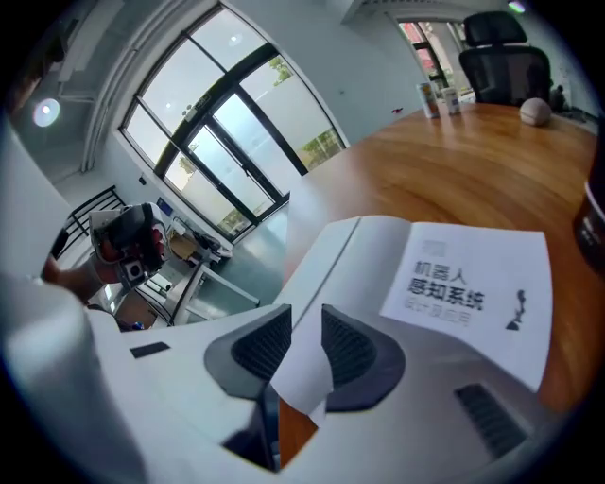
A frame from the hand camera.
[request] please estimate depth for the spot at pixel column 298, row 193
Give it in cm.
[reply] 59.3 centimetres
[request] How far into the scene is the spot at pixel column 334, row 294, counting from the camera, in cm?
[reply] 18.4 centimetres
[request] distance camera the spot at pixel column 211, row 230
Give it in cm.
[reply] 315.1 centimetres
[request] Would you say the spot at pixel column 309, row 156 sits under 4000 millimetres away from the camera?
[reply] yes
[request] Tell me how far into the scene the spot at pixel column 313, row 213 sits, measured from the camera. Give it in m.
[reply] 0.388 metres
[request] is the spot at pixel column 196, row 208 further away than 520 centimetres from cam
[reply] no
